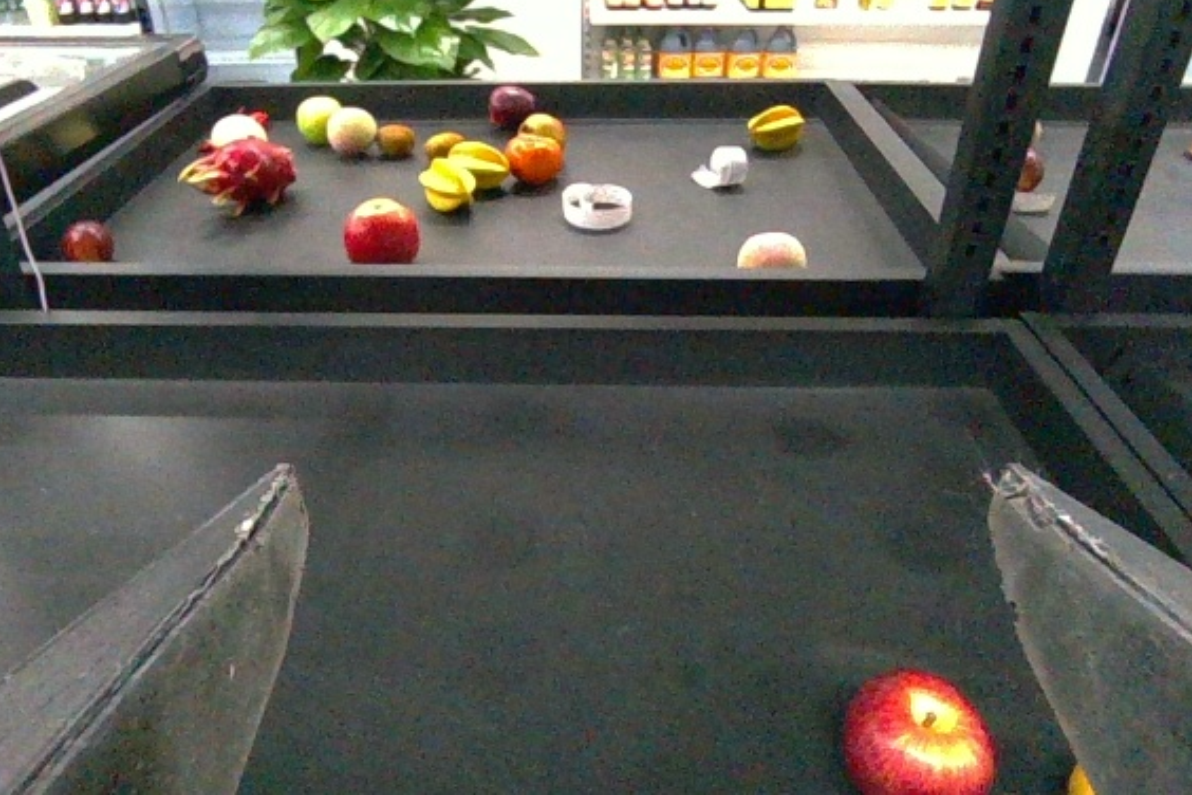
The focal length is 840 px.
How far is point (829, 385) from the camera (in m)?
0.845
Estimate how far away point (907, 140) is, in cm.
133.2
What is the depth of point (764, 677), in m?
0.571
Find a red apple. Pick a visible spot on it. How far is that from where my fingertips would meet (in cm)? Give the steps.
Where the fingertips would meet: pixel (627, 486), depth ≈ 10.0 cm
Red apple: pixel (918, 738), depth ≈ 46.6 cm
Ahead = object depth - fingertip depth = 46.6 - 10.0 = 36.6 cm
Right of the fingertips ≈ 19.2 cm
Down from the fingertips ≈ 22.4 cm
Total distance = sqrt(ahead^2 + right^2 + down^2) = sqrt(36.6^2 + 19.2^2 + 22.4^2) = 47.0 cm
